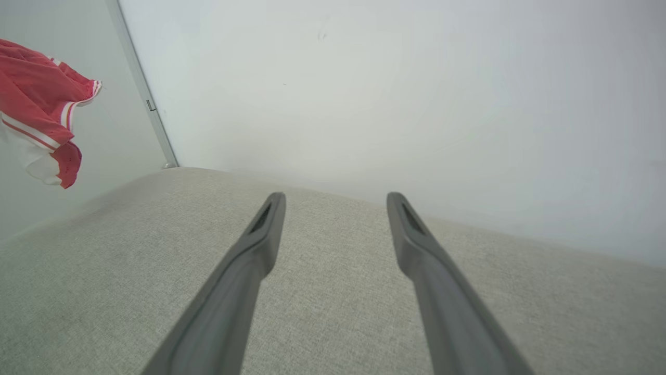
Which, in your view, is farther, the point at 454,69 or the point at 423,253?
the point at 454,69

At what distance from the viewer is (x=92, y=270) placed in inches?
11.45

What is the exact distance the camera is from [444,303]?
0.209 ft

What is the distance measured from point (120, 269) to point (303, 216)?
228mm

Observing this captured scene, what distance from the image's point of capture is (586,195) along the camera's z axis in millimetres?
394

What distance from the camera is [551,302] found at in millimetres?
224

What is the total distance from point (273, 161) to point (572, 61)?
61.7 cm

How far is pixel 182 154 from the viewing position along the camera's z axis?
0.88 metres

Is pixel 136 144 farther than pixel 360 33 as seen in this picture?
Yes

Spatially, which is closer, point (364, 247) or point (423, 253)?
point (423, 253)

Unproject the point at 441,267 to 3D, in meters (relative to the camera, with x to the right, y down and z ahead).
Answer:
(0.031, 0.024, 0.071)

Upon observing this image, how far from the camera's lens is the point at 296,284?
0.842 ft

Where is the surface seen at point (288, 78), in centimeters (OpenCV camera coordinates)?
(-9.5, -23.3, 55.6)

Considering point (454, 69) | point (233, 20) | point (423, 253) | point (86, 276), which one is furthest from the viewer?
point (233, 20)

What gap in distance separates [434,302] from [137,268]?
1.126 ft

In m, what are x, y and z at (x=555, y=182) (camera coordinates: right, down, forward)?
(0.371, -0.003, 0.408)

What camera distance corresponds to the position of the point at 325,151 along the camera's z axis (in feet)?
1.95

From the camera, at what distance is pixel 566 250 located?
0.974 ft

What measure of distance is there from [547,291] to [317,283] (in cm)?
22.4

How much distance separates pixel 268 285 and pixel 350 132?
370 millimetres

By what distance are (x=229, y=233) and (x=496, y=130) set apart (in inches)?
17.57

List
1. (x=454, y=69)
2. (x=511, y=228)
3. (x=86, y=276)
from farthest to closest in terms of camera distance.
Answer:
(x=511, y=228) → (x=454, y=69) → (x=86, y=276)

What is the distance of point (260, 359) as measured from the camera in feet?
0.64
